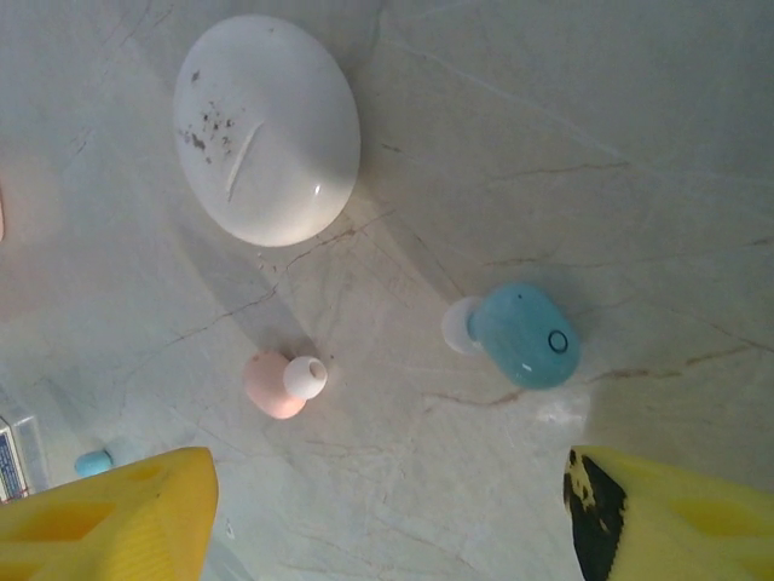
In a horizontally flipped copy of this photo, is the pink earbud seen at (x=281, y=384) to the left or right of the light blue earbud seen at (x=520, y=335)? right
If I tell someone to run a cable straight from the camera to one object, which needs more cable, the light blue earbud seen at (x=520, y=335) or the pink earbud seen at (x=281, y=384)? the pink earbud
With x growing to the right, is centre_x minus the white oval case seen at (x=267, y=127)'s x greater than zero? yes
Is it true or false that the pink earbud seen at (x=281, y=384) lies on the side of the light blue earbud seen at (x=520, y=335) opposite the left? false
